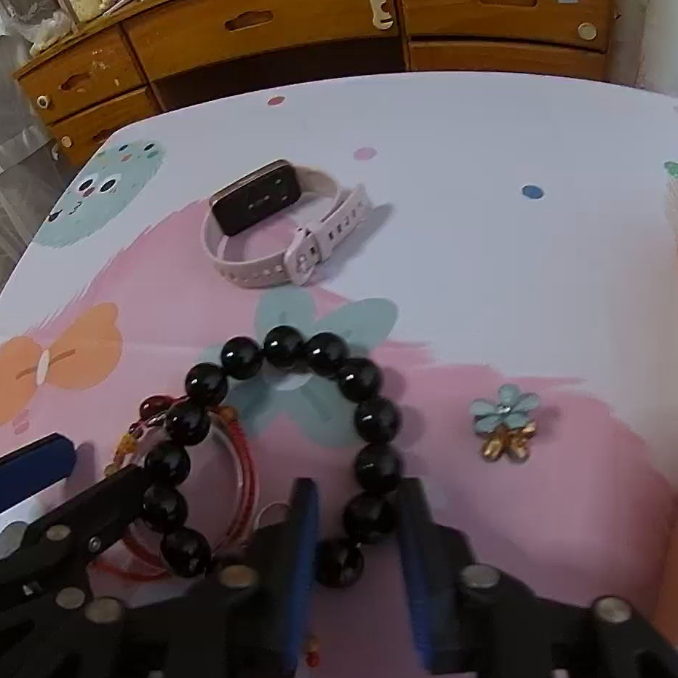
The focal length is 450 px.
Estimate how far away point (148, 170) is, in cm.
25.9
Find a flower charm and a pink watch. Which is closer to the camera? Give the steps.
Flower charm: at (505, 420), depth ≈ 12.6 cm
Pink watch: at (279, 184), depth ≈ 19.2 cm
Depths: 12.6 < 19.2
Answer: flower charm
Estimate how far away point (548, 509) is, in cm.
12.1
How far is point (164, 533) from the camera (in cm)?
12.2
